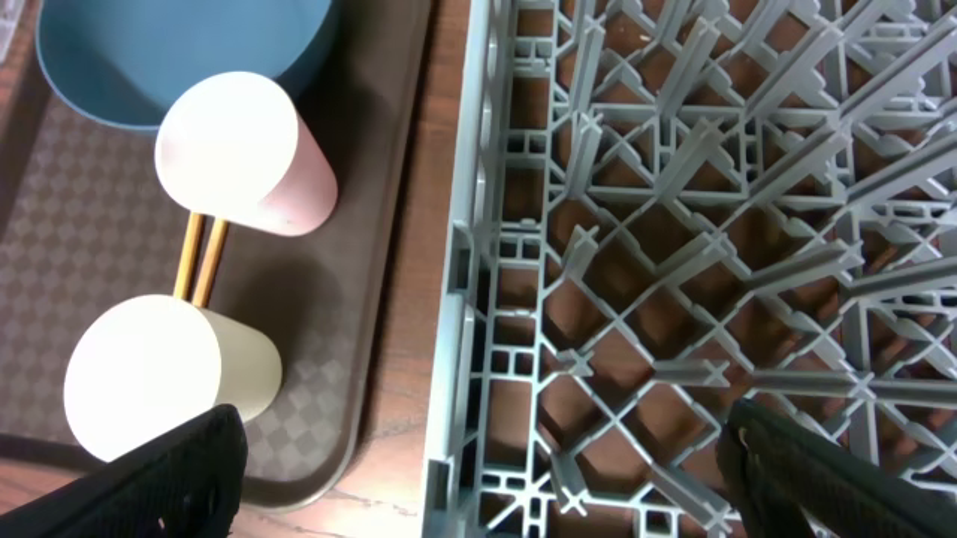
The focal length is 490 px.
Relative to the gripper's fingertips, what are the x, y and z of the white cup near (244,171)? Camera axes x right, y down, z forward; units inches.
(-4.5, -3.2, 5.7)
